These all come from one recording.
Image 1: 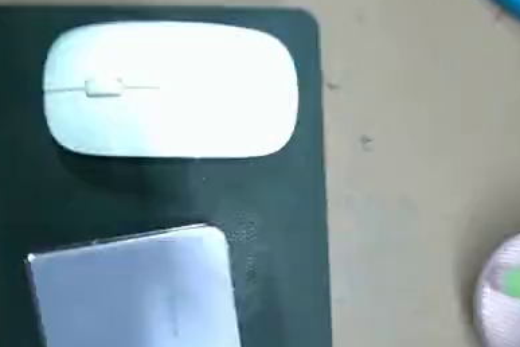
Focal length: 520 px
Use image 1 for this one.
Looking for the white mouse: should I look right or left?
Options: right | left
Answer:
left
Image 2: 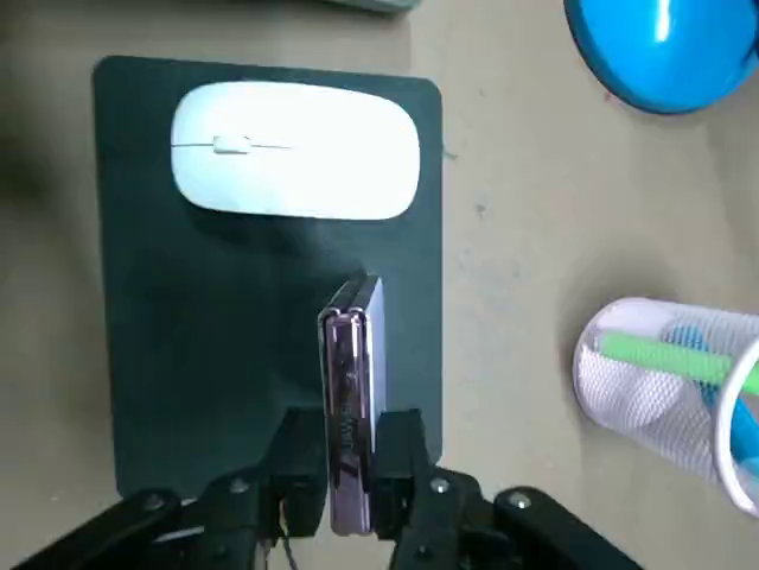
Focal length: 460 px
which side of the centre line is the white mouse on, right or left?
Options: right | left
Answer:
left
